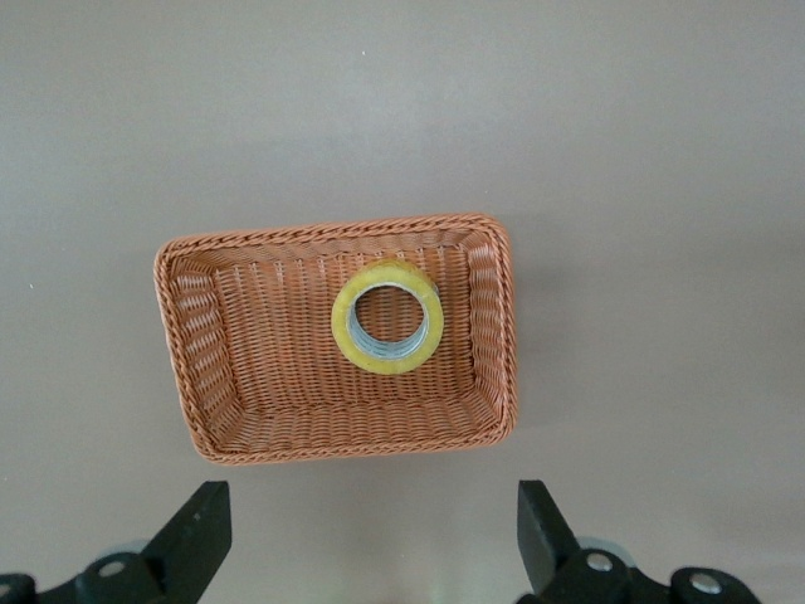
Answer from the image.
How far ahead of your fingertips is the tape @ (375, 355), counting only the way the gripper faces? Report lengths in cm. Digits only.
31.9
need to line the fingers up with the tape @ (375, 355), which way, left or right?
left
Sideways adjustment for the brown basket @ (269, 389)? Report lengths in cm.
14.3 left
What's the forward offset of the brown basket @ (269, 389) from the fingertips along the tool axis? Report lengths in cm. Digits only.
37.7
